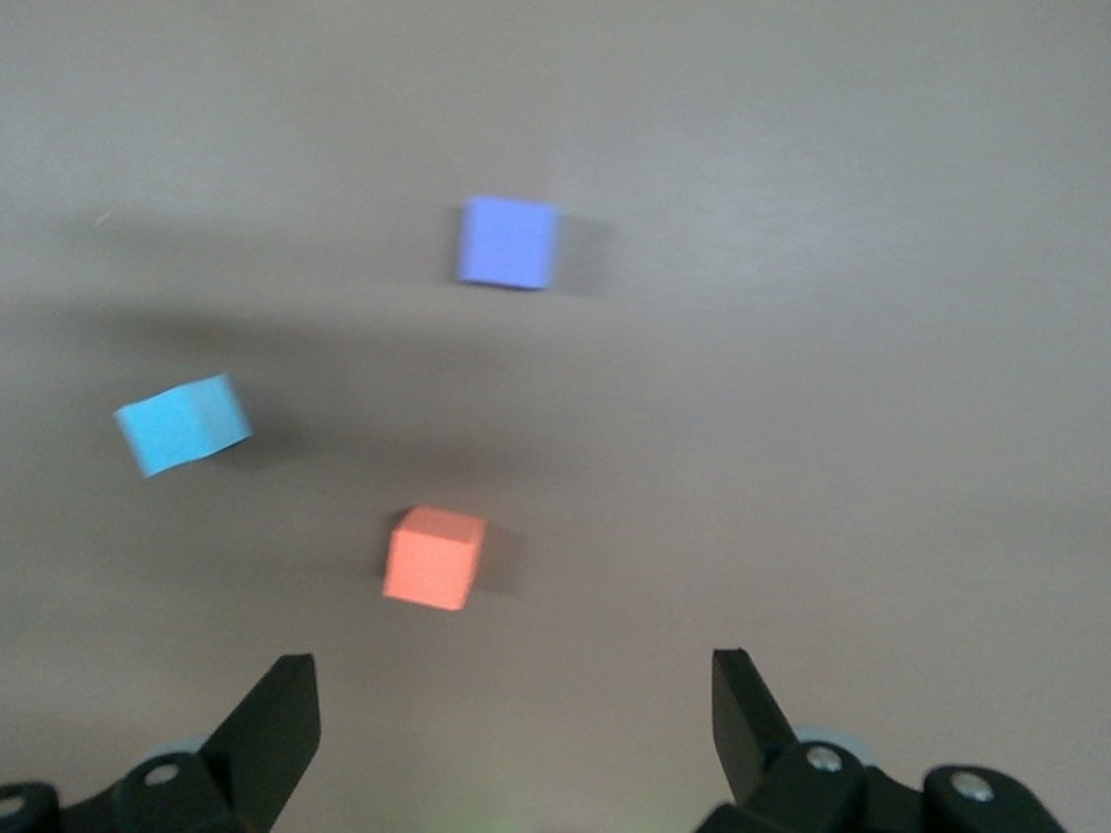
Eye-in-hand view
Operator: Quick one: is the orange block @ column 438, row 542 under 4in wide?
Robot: Yes
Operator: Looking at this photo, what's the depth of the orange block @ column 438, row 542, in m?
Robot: 0.541m
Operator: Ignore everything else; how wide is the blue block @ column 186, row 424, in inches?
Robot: 2.3in
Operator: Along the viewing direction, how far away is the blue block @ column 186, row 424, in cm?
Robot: 52.8cm
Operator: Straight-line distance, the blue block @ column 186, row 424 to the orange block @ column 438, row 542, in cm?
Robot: 22.0cm
